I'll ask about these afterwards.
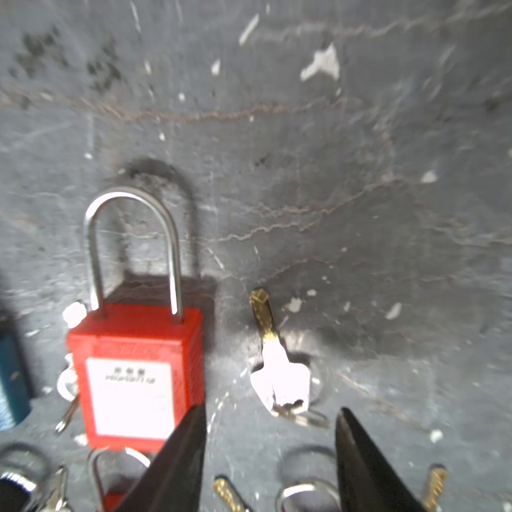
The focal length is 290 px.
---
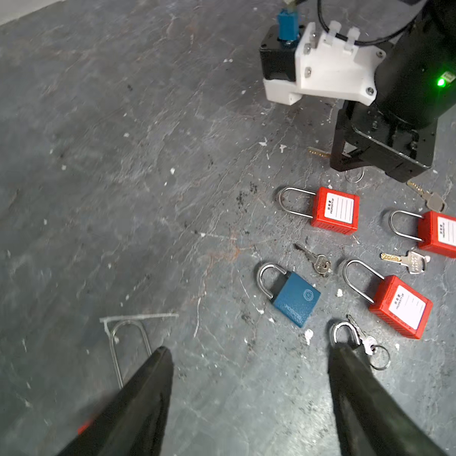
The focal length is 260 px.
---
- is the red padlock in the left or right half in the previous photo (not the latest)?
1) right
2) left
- 2) left
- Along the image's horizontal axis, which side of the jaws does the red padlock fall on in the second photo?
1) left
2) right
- 2) right
